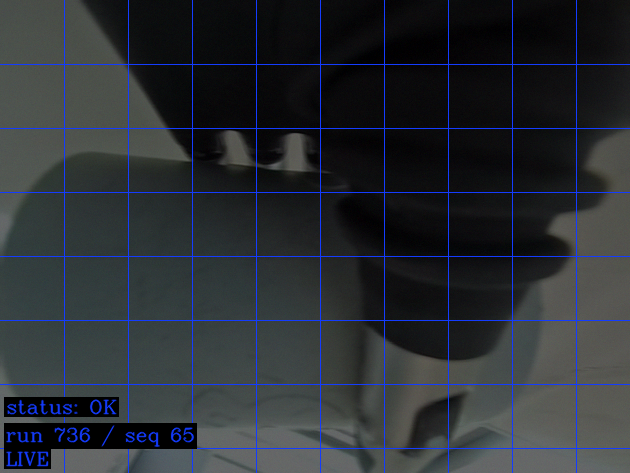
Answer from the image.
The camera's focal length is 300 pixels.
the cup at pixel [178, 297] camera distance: 3.1 inches
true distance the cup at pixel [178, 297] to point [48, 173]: 2.2 inches
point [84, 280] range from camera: 3.1 inches
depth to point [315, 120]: 2.4 inches
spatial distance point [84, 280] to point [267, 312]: 1.9 inches
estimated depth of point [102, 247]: 3.1 inches
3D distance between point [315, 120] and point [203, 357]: 2.6 inches
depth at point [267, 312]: 3.2 inches
